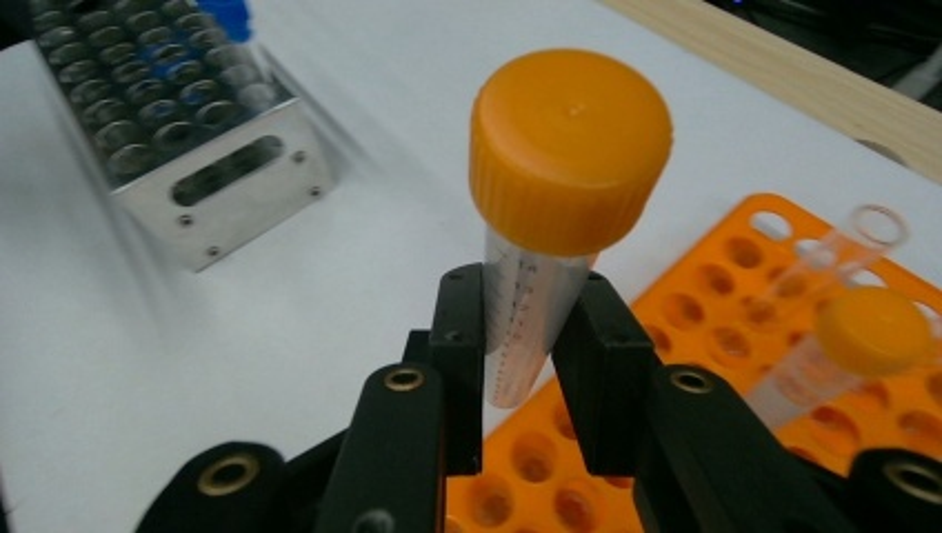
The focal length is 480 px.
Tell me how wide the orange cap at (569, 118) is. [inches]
0.8 inches
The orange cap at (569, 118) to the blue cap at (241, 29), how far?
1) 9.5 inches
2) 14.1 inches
1
